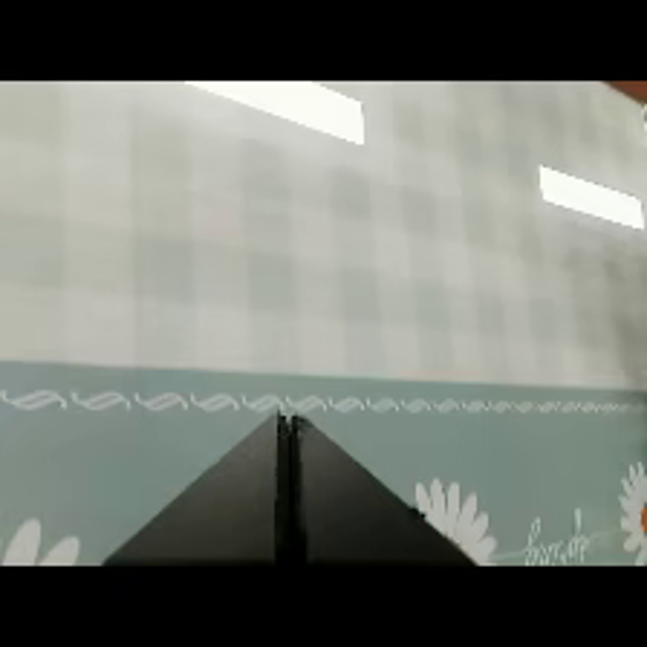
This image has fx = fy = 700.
**Depth reading at the spot at pixel 561,382 (centimeters)? No need to be exact.**
64 cm

**The spot at pixel 244,371 and the spot at pixel 582,160: which is further from the camera?**
the spot at pixel 582,160

**how far away is the spot at pixel 388,423 from the camera in this shot
Report lengths in centimeters. No need to be exact.**
49 cm

**Please determine how far apart the spot at pixel 388,423 and the spot at pixel 582,160 are. Report lengths in centimeters. No need to be exact.**
44 cm

**Which is closer to where the photo was taken from, the spot at pixel 613,108 or the spot at pixel 348,446?**
the spot at pixel 348,446

**What distance is the spot at pixel 200,99 from the camera at (centimeters)? No need to be exact.**
45 cm

